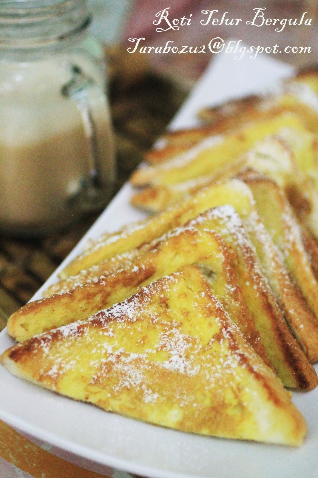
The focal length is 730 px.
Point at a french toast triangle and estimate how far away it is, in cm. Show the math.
Pixel: (226, 152)
Edges: (130, 179), (308, 132)
Apparent size = √((308 - 130)² + (179 - 132)²) = 184 px
Actual size ≈ 11.0 cm
Distance = focal length × actual size / apparent size = 730 × 11.0 / 184 = 43.6 cm
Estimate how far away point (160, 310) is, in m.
0.318
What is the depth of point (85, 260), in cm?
35.9
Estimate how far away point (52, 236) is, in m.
0.429
